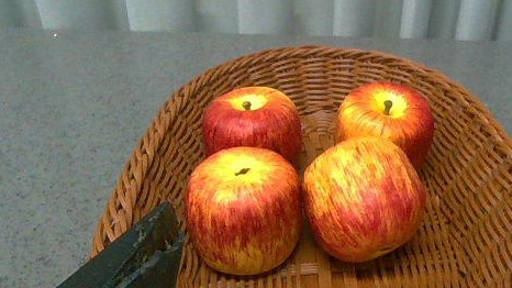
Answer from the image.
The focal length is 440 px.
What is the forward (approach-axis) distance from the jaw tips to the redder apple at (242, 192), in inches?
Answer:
4.0 inches or so.
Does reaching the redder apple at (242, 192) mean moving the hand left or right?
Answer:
It's left for the redder apple at (242, 192).
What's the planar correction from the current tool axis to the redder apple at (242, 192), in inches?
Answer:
Move 1.8 inches to the left and 3.1 inches down.
